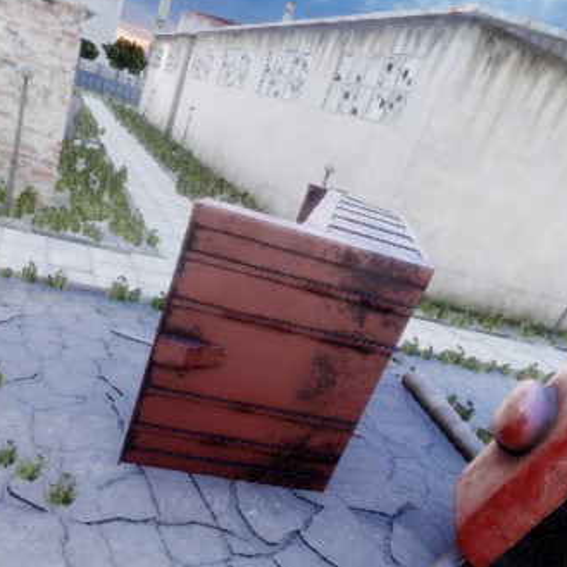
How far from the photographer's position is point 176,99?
4821cm

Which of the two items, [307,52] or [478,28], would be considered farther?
[307,52]

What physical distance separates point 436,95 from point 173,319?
14150mm

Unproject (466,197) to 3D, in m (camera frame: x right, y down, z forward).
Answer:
(5.59, -2.55, 19.09)

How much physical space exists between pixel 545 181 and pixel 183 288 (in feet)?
57.5

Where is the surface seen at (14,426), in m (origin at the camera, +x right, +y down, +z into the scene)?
(-3.14, 1.66, 5.90)

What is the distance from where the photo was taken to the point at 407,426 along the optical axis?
32.8 ft

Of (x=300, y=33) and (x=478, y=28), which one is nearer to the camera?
(x=478, y=28)

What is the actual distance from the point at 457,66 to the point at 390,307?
1318 centimetres

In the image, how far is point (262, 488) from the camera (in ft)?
21.7

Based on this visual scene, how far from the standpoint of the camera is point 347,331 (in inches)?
244

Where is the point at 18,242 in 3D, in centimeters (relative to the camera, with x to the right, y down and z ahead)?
(-591, -92, 1175)

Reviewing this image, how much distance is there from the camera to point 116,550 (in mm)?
4796

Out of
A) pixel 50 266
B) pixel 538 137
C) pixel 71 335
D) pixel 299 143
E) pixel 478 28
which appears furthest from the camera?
pixel 299 143

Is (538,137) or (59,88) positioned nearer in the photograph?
(59,88)

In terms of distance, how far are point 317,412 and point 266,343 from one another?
117cm

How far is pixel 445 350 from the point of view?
14373mm

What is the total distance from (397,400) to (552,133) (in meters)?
12.3

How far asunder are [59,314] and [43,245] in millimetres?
3684

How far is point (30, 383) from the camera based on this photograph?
6.85 metres

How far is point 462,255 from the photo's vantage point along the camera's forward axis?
20.0 m

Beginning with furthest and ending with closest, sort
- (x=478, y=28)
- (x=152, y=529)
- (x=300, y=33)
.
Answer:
(x=300, y=33), (x=478, y=28), (x=152, y=529)

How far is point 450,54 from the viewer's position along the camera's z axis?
1736 centimetres
